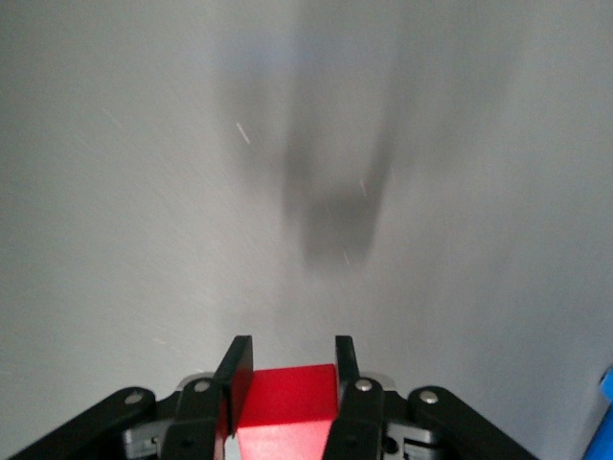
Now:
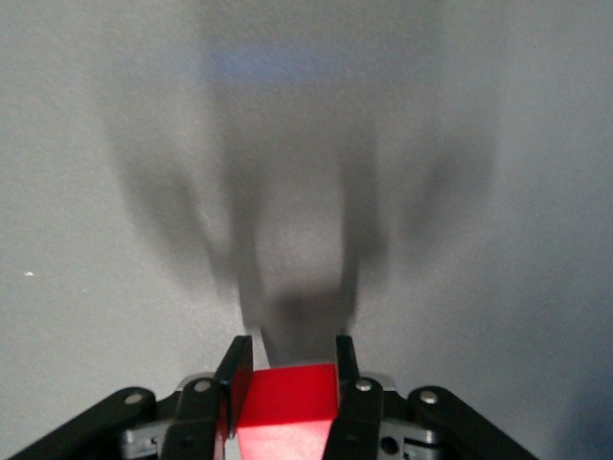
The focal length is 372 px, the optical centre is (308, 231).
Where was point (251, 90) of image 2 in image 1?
[354, 314]
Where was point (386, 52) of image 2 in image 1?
[429, 308]
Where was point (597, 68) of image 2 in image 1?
[537, 329]
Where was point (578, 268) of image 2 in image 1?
[511, 419]
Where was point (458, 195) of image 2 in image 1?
[450, 374]
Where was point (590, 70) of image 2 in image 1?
[533, 329]
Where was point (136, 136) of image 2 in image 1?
[286, 324]
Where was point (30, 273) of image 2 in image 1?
hidden
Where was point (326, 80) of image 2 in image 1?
[394, 315]
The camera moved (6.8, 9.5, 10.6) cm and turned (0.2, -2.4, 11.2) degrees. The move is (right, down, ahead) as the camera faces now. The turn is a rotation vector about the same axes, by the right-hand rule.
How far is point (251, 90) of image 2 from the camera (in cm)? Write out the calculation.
Same point in image 1: (354, 314)
Lens distortion: small
With the camera's turn undone = (354, 314) rotated by (-0.2, 2.4, -11.2) degrees = (385, 304)
Disparity in y = 304 - 90 = 214 px
Pixels from centre = 304 - 231 = 73 px
Depth = (focal length × move down - pixels from centre × move ahead) / disparity = (372 × 9.5 - 73 × 10.6) / 214 = (3534 - 773.8) / 214 = 2760.2 / 214 = 12.9 cm
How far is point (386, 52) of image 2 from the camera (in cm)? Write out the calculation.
Same point in image 1: (429, 308)
Lens distortion: small
With the camera's turn undone = (429, 308) rotated by (-0.2, 2.4, -11.2) degrees = (460, 284)
Disparity in y = 284 - 52 = 232 px
Pixels from centre = 284 - 231 = 53 px
Depth = (focal length × move down - pixels from centre × move ahead) / disparity = (372 × 9.5 - 53 × 10.6) / 232 = (3534 - 561.8) / 232 = 2972.2 / 232 = 12.8 cm
